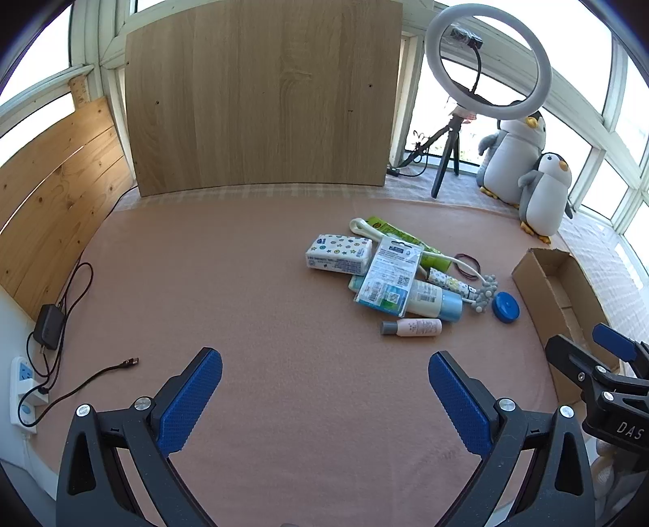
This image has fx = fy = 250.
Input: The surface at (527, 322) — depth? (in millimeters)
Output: 287
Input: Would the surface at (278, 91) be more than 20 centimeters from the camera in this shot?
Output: Yes
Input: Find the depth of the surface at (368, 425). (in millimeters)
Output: 208
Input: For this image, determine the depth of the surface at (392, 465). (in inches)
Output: 7.1
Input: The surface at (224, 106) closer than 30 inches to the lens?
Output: Yes
